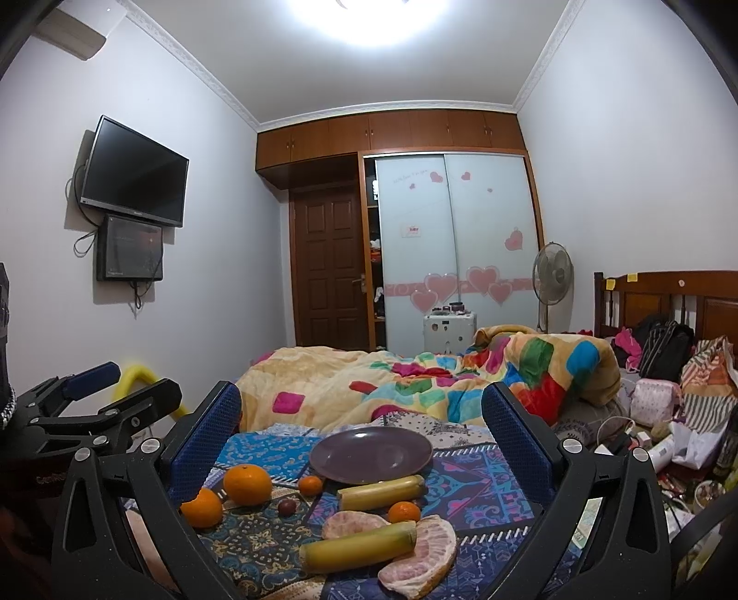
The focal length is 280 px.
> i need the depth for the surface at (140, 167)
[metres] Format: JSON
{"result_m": 0.971}
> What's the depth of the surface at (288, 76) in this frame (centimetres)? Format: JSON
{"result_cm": 164.0}
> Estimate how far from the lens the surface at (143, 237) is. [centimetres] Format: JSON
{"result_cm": 107.3}
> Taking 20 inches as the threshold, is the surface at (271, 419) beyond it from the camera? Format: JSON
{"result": true}
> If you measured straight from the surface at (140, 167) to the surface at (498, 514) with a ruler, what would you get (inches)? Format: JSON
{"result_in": 67.8}
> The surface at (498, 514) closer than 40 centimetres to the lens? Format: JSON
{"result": true}
